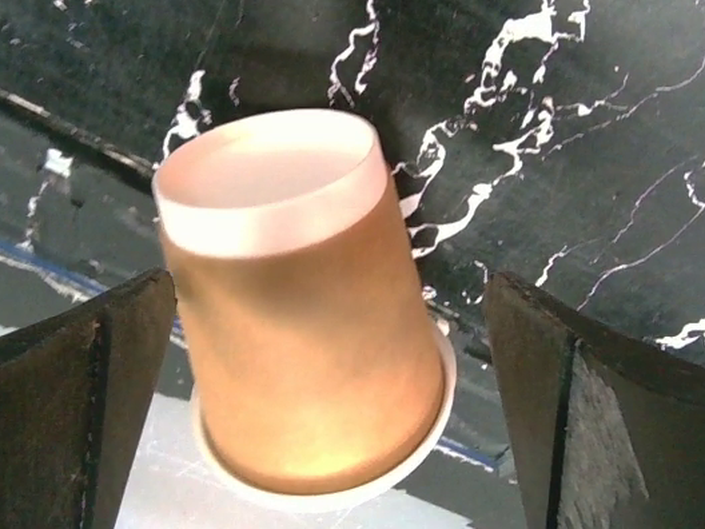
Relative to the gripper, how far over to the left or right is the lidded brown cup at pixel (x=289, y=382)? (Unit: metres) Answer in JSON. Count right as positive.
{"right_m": -0.010}
